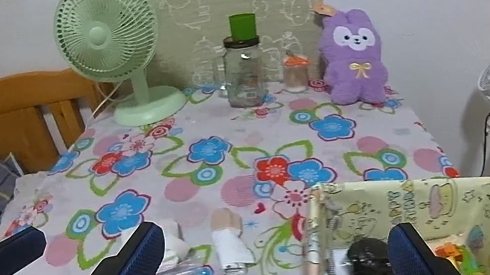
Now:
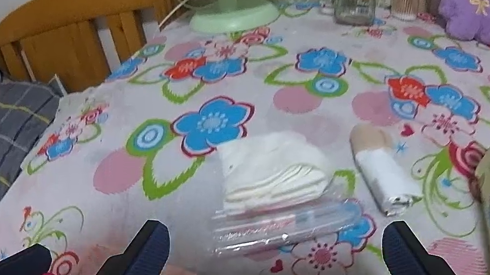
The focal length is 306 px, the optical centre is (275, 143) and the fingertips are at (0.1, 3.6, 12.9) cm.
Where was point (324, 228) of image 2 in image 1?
out of view
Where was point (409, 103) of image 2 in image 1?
[268, 183]
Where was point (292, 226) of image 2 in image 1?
out of view
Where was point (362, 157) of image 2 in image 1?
[214, 236]
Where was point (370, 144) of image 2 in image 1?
[220, 225]
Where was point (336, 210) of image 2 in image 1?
[190, 274]
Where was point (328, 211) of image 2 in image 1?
out of view
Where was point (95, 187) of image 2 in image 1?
[47, 261]
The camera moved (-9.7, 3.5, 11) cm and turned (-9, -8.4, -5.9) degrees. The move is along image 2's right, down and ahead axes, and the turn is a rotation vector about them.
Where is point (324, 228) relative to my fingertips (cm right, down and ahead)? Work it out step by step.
In image 1: out of view, so can't triangulate
Depth by eye ≈ 19.0 cm
Right of the camera ≈ 3.2 cm
Down from the camera ≈ 5.5 cm
Offset = (right, down, depth) - fingertips = (3.2, 5.5, 19.0) - (0.1, 3.6, 12.9) = (3.1, 1.9, 6.1) cm
Between the fingers? no
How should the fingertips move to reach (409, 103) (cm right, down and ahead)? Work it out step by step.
In image 1: (268, 183)
Lens distortion: too large to triangulate
Depth by eye ≈ 31.0 cm
Right of the camera ≈ 14.7 cm
Down from the camera ≈ -4.4 cm
Offset = (right, down, depth) - fingertips = (14.7, -4.4, 31.0) - (0.1, 3.6, 12.9) = (14.6, -8.0, 18.1) cm
Between the fingers? no
